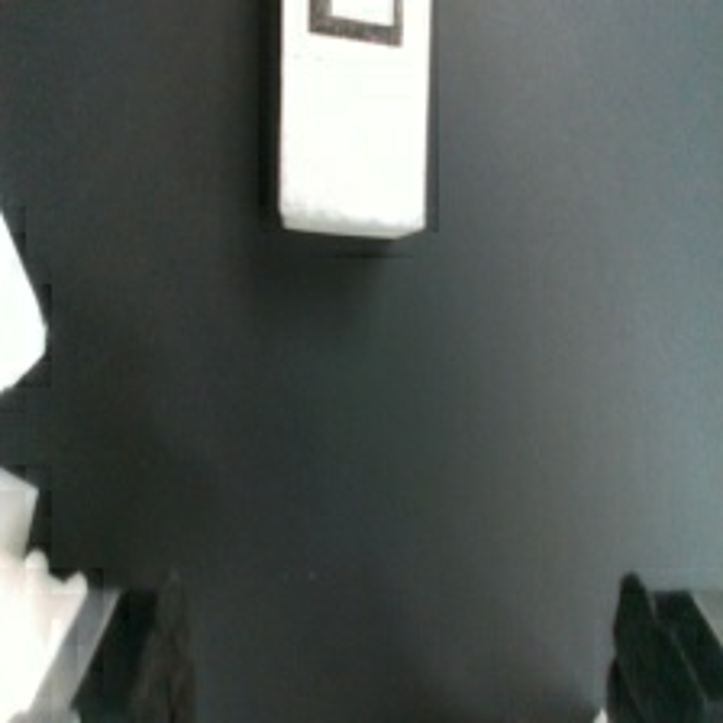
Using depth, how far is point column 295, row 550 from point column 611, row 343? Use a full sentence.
Measured point to point, point column 295, row 550 and point column 611, row 343 are 9.7 centimetres apart.

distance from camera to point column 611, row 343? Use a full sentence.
From the look of it, point column 611, row 343 is 15.0 centimetres from the camera.

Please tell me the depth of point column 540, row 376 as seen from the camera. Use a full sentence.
The range from the camera to point column 540, row 376 is 14.7 centimetres.

